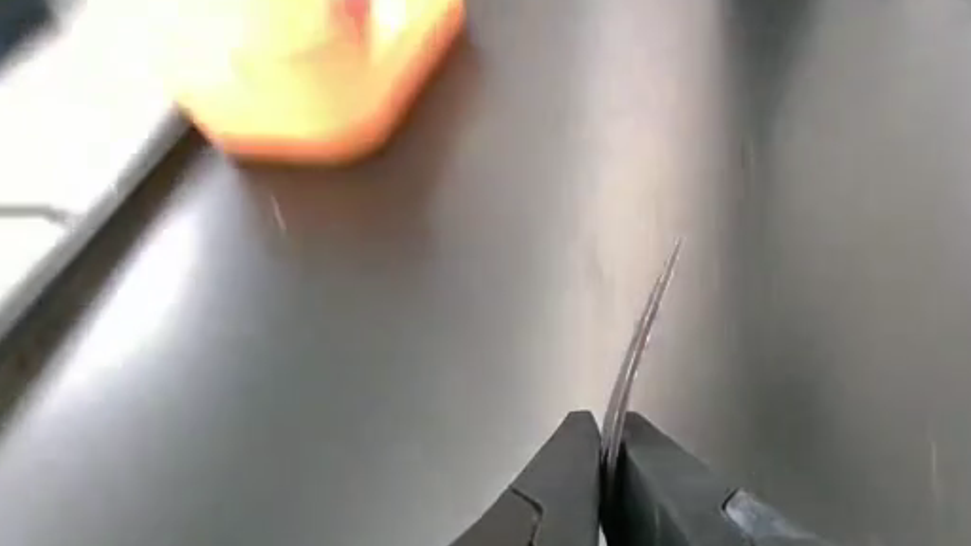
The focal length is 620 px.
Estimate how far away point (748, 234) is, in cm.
26.9
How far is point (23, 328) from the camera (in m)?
0.295
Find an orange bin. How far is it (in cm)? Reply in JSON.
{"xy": [304, 61], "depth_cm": 30.1}
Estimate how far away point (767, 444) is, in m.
0.210
